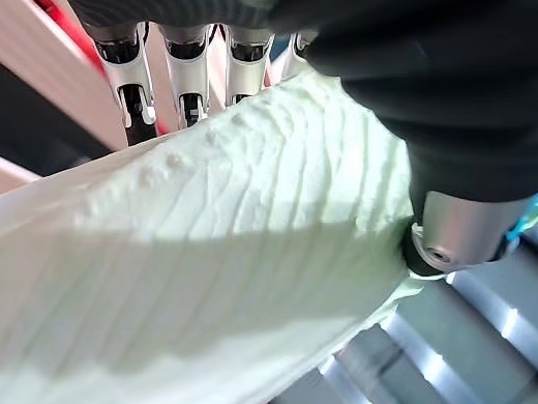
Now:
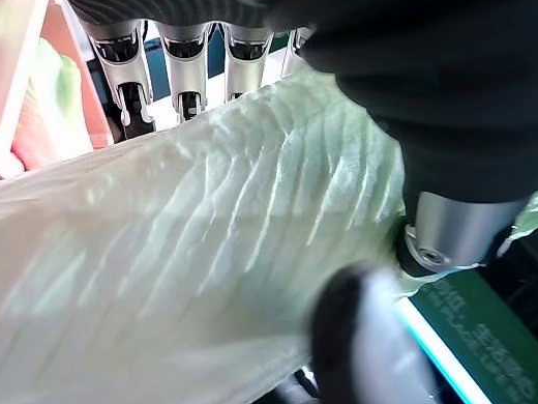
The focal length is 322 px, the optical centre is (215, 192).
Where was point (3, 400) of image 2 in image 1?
out of view
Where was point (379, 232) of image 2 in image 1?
moved
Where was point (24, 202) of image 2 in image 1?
moved
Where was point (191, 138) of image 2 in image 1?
moved
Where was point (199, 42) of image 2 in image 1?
on the gripper
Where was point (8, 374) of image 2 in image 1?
out of view
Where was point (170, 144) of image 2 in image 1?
moved
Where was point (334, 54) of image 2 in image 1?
on the gripper
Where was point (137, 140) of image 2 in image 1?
moved
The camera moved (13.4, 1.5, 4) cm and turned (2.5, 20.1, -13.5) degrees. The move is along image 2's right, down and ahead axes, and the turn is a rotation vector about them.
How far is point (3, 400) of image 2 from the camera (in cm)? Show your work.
In image 1: out of view, so can't triangulate
Depth by eye ≈ 7.7 cm
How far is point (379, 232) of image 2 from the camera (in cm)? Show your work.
In image 1: it moved, so can't triangulate
Depth by eye ≈ 10.9 cm
